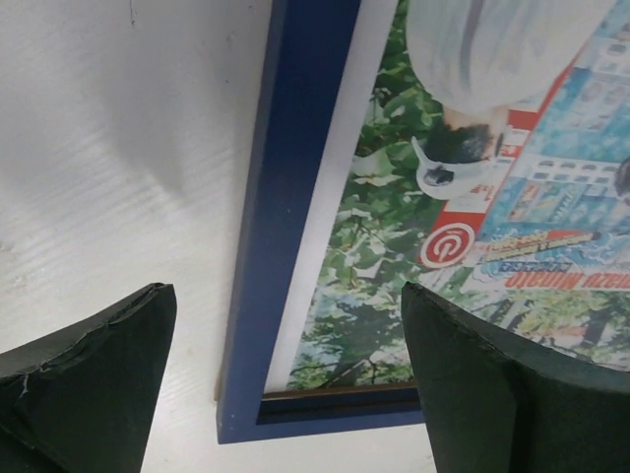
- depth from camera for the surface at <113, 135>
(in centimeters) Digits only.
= 13.9
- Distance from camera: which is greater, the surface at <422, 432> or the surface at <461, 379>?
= surface at <422, 432>
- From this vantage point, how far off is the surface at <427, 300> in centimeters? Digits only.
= 12.4
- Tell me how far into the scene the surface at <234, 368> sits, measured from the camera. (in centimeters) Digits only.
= 21.4
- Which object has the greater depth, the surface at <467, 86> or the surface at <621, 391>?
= surface at <467, 86>
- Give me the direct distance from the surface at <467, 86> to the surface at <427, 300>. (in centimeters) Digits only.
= 8.0
